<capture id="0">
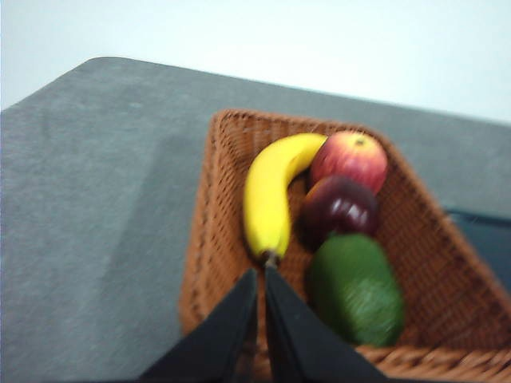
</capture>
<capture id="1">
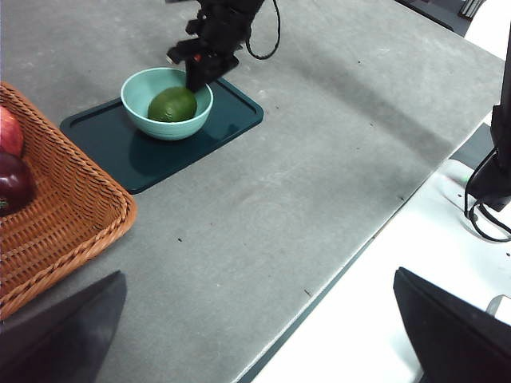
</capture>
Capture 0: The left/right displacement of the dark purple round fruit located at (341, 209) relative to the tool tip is six centimetres right.
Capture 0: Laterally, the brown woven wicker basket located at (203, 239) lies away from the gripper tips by four centimetres left.
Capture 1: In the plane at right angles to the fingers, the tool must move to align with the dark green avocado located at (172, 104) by twelve centimetres left and one centimetre up.
